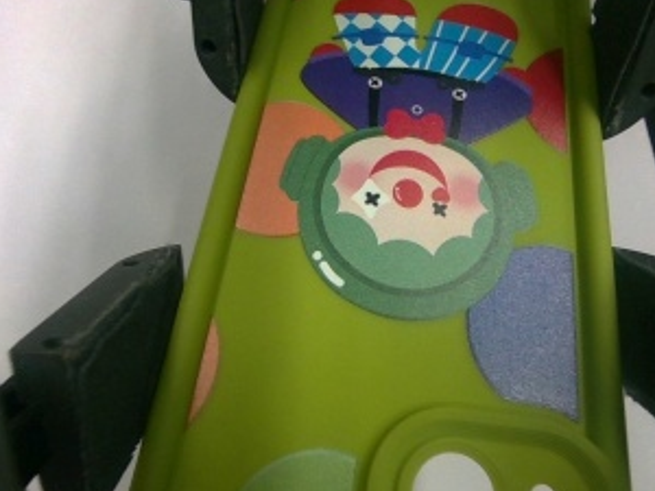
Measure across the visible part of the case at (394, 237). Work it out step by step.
True span ≈ 7.1 cm
Endpoints: (199, 237), (610, 237)
Span in pixels = 610 − 199 = 411 px
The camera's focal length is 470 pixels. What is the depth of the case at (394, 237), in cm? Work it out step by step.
Distance = focal length × true span ÷ span in pixels = 470 × 7.1 ÷ 411 = 8.1 cm
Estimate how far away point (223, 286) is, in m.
0.08
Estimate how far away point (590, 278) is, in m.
0.08
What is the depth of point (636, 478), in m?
0.15
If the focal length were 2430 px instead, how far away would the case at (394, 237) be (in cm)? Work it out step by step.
Distance = focal length × true span ÷ span in pixels = 2430 × 7.1 ÷ 411 = 42.0 cm
